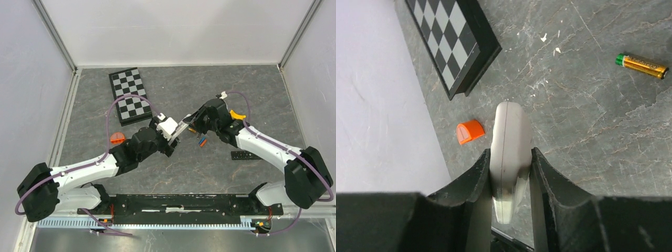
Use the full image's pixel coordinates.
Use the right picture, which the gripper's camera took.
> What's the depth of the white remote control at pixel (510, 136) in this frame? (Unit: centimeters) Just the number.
11.9
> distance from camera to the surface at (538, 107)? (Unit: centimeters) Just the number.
31.1
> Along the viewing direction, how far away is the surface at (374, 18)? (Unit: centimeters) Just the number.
68.6
